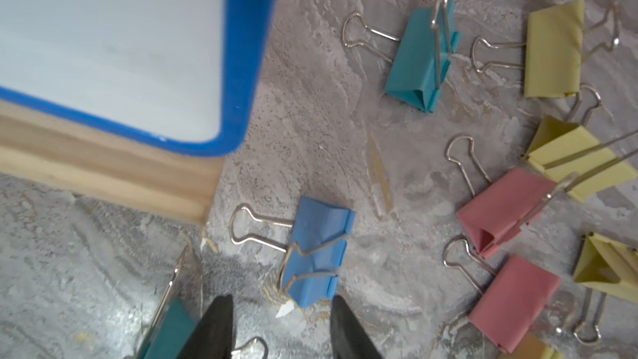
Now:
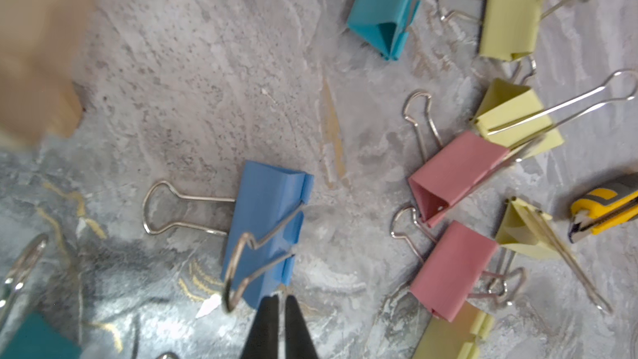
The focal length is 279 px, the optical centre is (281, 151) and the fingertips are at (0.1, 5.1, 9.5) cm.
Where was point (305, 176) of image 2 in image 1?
[348, 210]
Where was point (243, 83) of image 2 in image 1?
[305, 142]
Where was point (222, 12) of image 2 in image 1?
[289, 96]
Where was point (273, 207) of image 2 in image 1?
[320, 232]
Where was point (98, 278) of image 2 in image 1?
[212, 279]
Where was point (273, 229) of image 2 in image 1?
[317, 246]
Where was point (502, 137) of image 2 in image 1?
[560, 171]
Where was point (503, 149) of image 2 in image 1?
[553, 184]
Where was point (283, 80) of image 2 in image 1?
[335, 137]
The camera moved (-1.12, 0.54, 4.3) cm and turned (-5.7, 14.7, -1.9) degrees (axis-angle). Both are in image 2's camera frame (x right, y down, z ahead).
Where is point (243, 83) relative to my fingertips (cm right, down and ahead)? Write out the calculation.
Same point in image 1: (305, 142)
Lens distortion: small, but non-square pixels can throw off triangulation
Depth by eye ≈ 11.8 cm
Right of the camera ≈ -1.6 cm
Down from the camera ≈ -2.7 cm
Offset = (right, down, depth) - fingertips = (-1.6, -2.7, 11.8) - (0.1, 5.1, 9.5) = (-1.7, -7.8, 2.3) cm
Between the fingers? no
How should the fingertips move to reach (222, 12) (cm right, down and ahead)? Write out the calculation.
Same point in image 1: (289, 96)
Lens distortion: small, but non-square pixels can throw off triangulation
Depth by eye ≈ 11.2 cm
Right of the camera ≈ -2.4 cm
Down from the camera ≈ -5.2 cm
Offset = (right, down, depth) - fingertips = (-2.4, -5.2, 11.2) - (0.1, 5.1, 9.5) = (-2.5, -10.3, 1.7) cm
Between the fingers? no
